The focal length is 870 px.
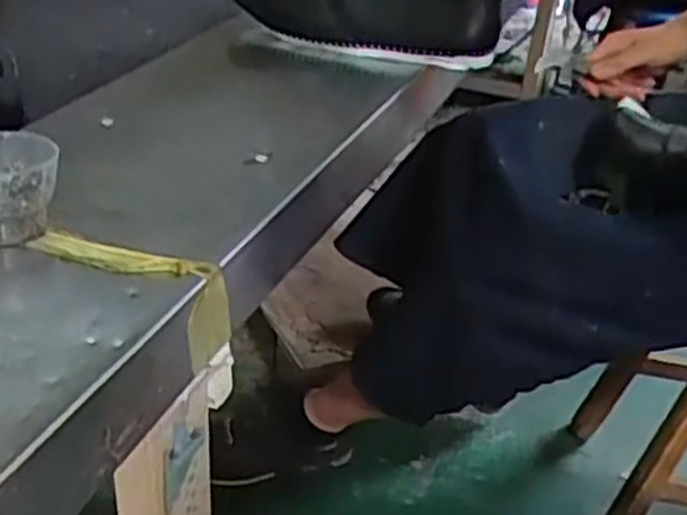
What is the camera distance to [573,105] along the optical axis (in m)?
1.015

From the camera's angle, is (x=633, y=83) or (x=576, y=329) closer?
(x=576, y=329)

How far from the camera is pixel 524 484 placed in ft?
4.357

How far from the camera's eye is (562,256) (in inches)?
36.30

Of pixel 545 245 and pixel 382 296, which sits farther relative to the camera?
pixel 382 296

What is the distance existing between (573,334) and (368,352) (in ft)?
0.787

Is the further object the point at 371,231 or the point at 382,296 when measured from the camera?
the point at 382,296

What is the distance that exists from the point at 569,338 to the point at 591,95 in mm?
319

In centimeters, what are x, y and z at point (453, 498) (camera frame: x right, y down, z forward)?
(16.3, 35.6, 128.3)

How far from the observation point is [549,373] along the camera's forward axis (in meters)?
0.996

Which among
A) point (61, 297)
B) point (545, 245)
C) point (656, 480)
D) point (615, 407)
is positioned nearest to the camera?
point (61, 297)

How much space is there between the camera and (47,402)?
0.381 m

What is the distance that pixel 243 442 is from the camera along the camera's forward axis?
127.5 centimetres

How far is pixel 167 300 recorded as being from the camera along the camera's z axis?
45.5cm

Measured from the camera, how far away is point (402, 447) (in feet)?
4.360

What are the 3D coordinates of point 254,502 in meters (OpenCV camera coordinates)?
(-0.127, 0.348, 1.228)

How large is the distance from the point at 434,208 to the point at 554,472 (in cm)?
54.2

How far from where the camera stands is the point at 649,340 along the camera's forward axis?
36.94 inches

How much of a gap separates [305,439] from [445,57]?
696 mm

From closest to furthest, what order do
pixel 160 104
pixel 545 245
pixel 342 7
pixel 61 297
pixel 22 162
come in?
1. pixel 61 297
2. pixel 22 162
3. pixel 160 104
4. pixel 342 7
5. pixel 545 245

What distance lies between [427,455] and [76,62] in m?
0.799

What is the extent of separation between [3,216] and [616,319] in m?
0.648

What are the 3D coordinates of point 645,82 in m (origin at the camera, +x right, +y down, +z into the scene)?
(0.381, -0.221, 1.103)
